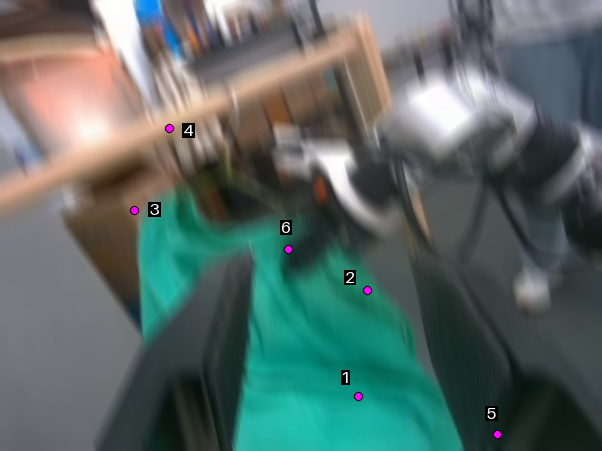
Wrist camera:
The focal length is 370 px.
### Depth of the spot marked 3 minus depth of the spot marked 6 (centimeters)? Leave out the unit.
60.1

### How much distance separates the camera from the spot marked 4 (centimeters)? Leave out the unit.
36.9

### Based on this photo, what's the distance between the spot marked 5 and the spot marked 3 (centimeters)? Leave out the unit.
97.9

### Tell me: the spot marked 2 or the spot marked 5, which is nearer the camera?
spot marked 5

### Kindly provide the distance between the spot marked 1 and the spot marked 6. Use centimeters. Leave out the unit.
14.9

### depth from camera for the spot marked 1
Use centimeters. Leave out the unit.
33.3

